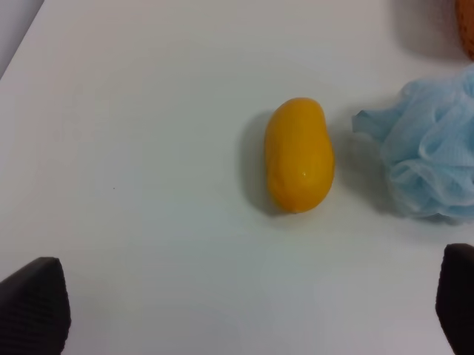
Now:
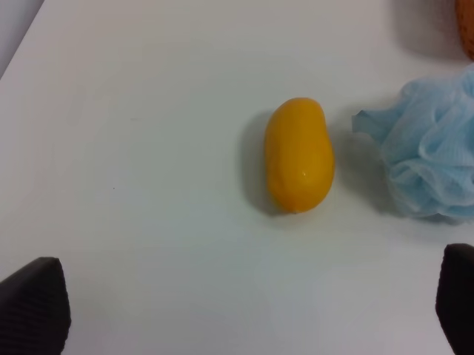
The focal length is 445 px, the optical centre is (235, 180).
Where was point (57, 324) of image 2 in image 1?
on the gripper
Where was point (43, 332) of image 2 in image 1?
on the gripper
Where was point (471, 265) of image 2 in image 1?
on the gripper
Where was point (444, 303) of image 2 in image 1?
on the gripper
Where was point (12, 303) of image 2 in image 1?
on the gripper
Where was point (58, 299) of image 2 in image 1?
on the gripper
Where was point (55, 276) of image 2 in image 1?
on the gripper
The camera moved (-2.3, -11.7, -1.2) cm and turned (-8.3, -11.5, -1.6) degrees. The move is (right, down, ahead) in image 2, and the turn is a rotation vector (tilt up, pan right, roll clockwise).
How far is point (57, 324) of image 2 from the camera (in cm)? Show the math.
In image 1: it moves with the camera, so can't triangulate
Estimated depth ≈ 11.4 cm
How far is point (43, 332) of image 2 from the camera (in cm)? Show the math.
In image 1: it moves with the camera, so can't triangulate
Estimated depth ≈ 10.7 cm
